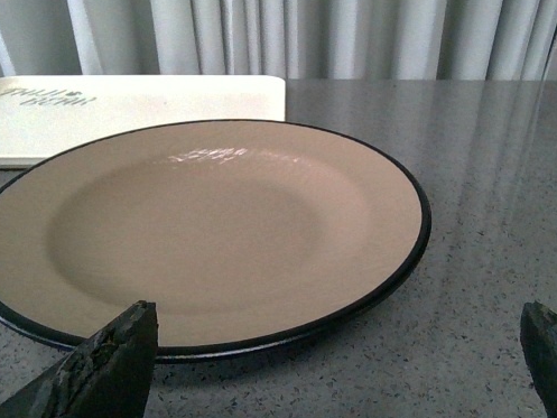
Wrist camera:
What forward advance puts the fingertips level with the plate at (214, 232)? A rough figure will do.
0.15 m
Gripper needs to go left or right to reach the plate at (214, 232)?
left
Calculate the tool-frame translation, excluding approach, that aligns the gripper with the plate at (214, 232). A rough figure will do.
left 0.06 m, down 0.07 m
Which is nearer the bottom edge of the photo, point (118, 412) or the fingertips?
point (118, 412)
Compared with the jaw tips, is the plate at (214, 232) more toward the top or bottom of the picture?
top
